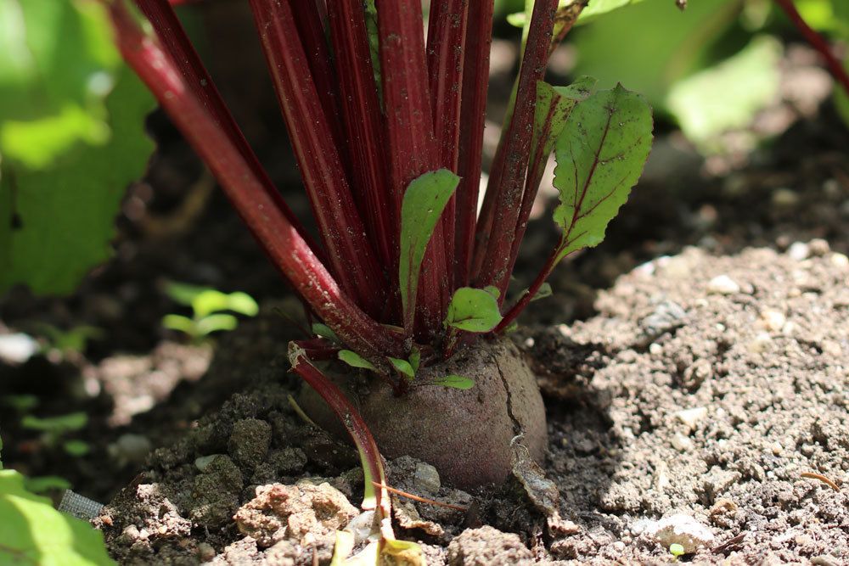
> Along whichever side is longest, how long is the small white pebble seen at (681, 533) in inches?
about 0.8 inches
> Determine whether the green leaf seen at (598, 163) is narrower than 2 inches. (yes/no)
yes
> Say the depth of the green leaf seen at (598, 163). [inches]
about 16.3 inches
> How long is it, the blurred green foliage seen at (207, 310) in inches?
about 1.7 inches
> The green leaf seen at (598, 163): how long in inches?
about 2.3 inches
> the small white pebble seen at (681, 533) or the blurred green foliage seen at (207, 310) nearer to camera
the small white pebble
